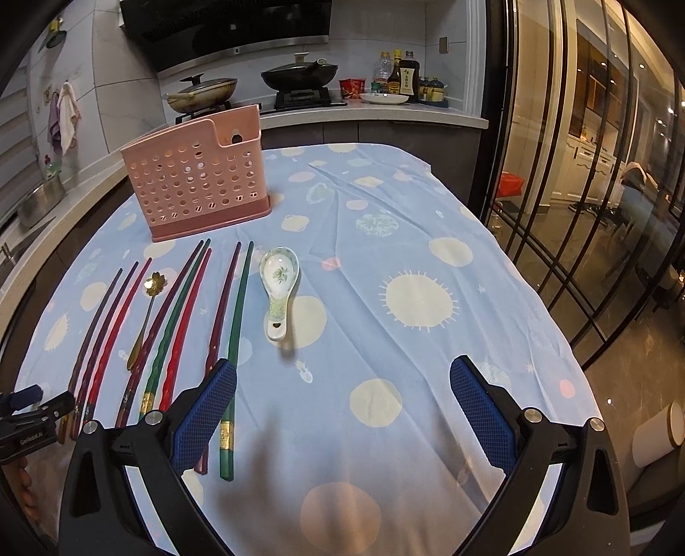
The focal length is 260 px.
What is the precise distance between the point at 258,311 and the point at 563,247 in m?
0.940

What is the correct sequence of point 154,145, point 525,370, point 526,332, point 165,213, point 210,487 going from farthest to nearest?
point 165,213 → point 154,145 → point 526,332 → point 525,370 → point 210,487

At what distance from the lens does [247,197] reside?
0.312 meters

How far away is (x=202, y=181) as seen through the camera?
0.895ft

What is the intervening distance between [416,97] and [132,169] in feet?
3.877

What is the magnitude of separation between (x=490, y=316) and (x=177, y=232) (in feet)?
1.268

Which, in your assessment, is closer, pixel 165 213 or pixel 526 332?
pixel 526 332

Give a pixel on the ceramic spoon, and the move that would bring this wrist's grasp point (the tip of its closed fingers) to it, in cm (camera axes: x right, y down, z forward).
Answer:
(278, 287), offset (-6.0, -3.7, 10.5)

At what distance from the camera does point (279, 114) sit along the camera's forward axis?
0.723m

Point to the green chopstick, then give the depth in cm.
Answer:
(234, 338), 19.7 cm

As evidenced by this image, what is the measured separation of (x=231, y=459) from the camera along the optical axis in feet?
0.423

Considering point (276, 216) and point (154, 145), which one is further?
point (276, 216)

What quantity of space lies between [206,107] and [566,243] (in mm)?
1457

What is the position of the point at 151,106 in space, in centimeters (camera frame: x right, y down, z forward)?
(-96.4, -90.7, 82.2)

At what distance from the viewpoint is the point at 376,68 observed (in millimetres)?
1026

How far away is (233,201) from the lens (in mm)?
307

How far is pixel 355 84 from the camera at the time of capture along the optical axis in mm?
983

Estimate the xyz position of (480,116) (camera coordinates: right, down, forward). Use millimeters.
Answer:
(560, -705, 815)

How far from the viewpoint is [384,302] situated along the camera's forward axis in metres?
0.223
